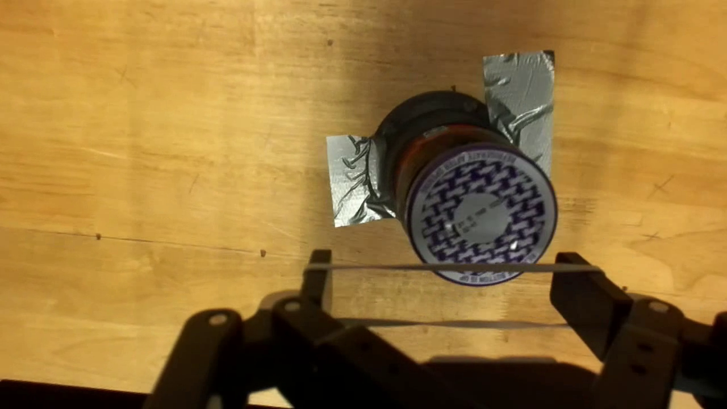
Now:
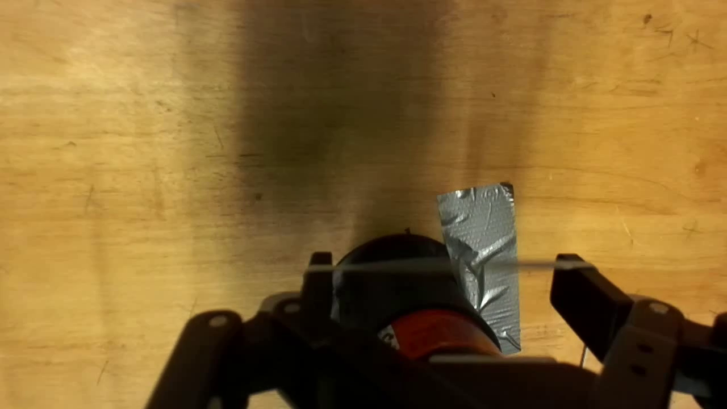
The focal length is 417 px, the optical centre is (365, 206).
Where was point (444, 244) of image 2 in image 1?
[485, 104]
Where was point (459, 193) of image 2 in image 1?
[503, 57]
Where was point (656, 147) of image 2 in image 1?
[702, 28]
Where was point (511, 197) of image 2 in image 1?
[552, 66]
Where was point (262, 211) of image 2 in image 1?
[331, 56]
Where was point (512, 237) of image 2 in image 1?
[549, 106]
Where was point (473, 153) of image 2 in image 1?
[520, 19]
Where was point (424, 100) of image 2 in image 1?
out of view
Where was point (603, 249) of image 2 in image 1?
[639, 128]
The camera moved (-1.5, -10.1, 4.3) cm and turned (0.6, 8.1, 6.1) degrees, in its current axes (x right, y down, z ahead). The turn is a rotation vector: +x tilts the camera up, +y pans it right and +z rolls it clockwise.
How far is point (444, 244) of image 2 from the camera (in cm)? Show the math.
Same point in image 1: (485, 104)
Lens distortion: small
Corrected for the turn = (485, 104) rotated by (-0.6, -8.1, -6.1) degrees = (412, 103)
Disparity in y = 103 - 244 = -141 px
Pixels from centre = 103 - 206 = -103 px
Depth = (focal length · move down - pixels from centre · move ahead) / disparity = (417 · (-10.1) - (-103) · 4.3) / (-141) = (-4211.7 - (-442.9)) / (-141) = -3768.8 / (-141) = 26.7 cm
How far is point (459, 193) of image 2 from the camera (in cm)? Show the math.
Same point in image 1: (503, 57)
Lens distortion: small
Corrected for the turn = (503, 57) rotated by (-0.6, -8.1, -6.1) degrees = (424, 56)
Disparity in y = 56 - 193 = -137 px
Pixels from centre = 56 - 206 = -150 px
Depth = (focal length · move down - pixels from centre · move ahead) / disparity = (417 · (-10.1) - (-150) · 4.3) / (-137) = (-4211.7 - (-645)) / (-137) = -3566.7 / (-137) = 26.0 cm
